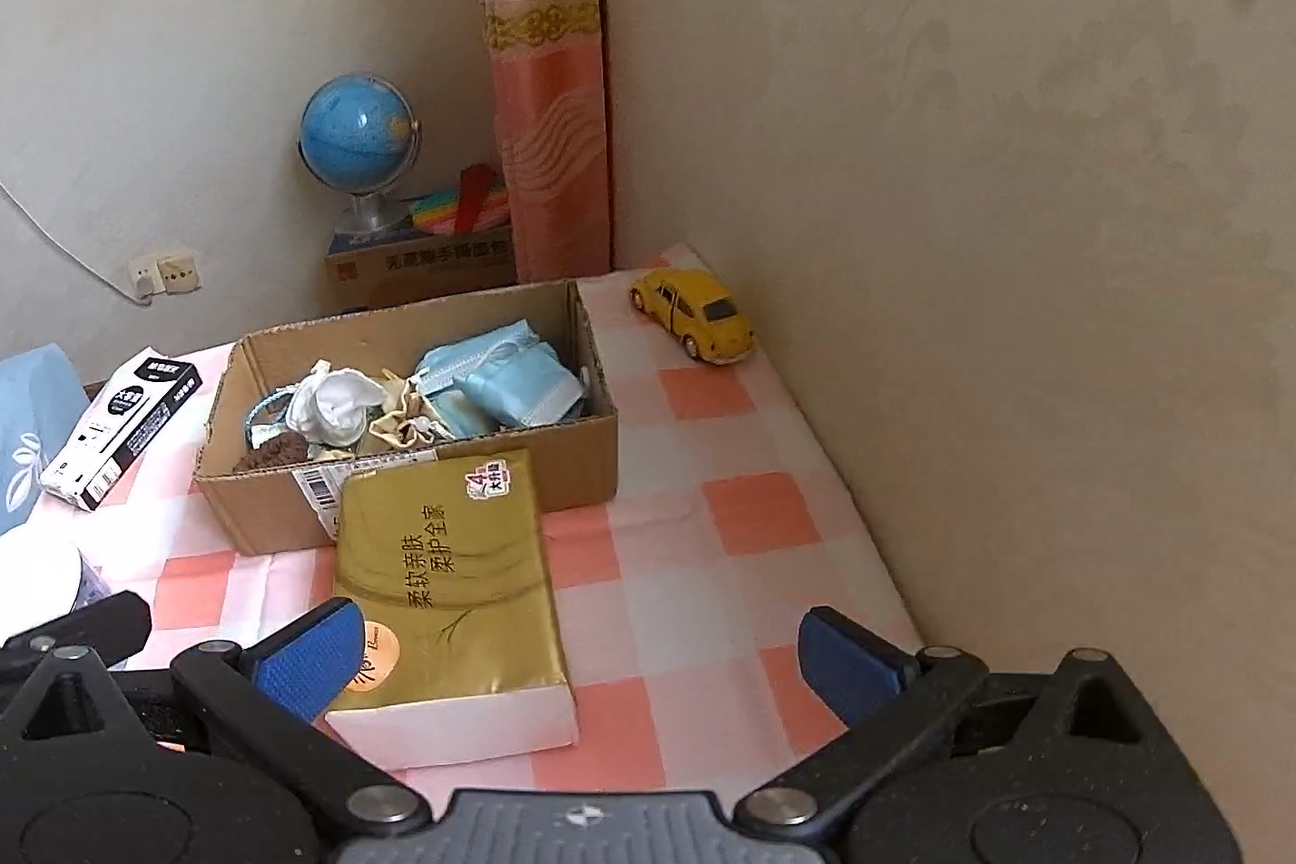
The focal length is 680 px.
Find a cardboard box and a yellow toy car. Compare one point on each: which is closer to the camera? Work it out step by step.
Cardboard box: at (271, 511), depth ≈ 33.2 cm
Yellow toy car: at (685, 302), depth ≈ 46.3 cm
Depths: 33.2 < 46.3
Answer: cardboard box
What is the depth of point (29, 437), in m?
0.689
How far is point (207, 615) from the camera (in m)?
0.330
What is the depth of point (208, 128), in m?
1.046
